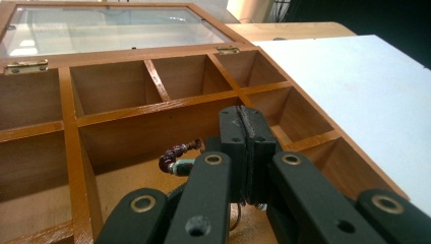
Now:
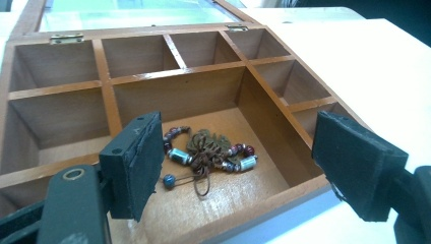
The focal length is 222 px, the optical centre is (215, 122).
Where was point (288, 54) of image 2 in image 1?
[284, 80]
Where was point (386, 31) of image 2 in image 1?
[379, 49]
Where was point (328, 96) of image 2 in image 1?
[331, 129]
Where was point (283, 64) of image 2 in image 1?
[279, 91]
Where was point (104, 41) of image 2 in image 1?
[73, 69]
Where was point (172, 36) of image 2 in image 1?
[154, 61]
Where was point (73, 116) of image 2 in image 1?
[30, 164]
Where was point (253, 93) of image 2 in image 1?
hidden
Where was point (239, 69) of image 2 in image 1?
[230, 100]
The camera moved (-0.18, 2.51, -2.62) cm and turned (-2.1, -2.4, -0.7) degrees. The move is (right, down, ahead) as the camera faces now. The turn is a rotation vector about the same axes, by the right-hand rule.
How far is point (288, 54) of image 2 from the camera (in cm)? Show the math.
Same point in image 1: (284, 80)
Lens distortion: small
Corrected for the turn = (284, 80) rotated by (2.1, 2.4, 0.7) degrees = (295, 72)
Shift in y = 72 − 54 = 18 px
Pixels from centre = 72 − 122 = -50 px
Depth = (focal length × move down − pixels from centre × move ahead) ÷ shift = (222 × 2.51 − (-50) × (-2.62)) ÷ 18 = (557.22 − 131) ÷ 18 = 426.22 ÷ 18 = 23.7 cm
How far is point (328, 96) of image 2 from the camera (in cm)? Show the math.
Same point in image 1: (331, 129)
Lens distortion: small
Corrected for the turn = (331, 129) rotated by (2.1, 2.4, 0.7) degrees = (343, 122)
Shift in y = 122 − 96 = 26 px
Pixels from centre = 122 − 122 = 0 px
Depth = (focal length × move down − pixels from centre × move ahead) ÷ shift = (222 × 2.51 − 0 × (-2.62)) ÷ 26 = (557.22 − 0) ÷ 26 = 557.22 ÷ 26 = 21.4 cm
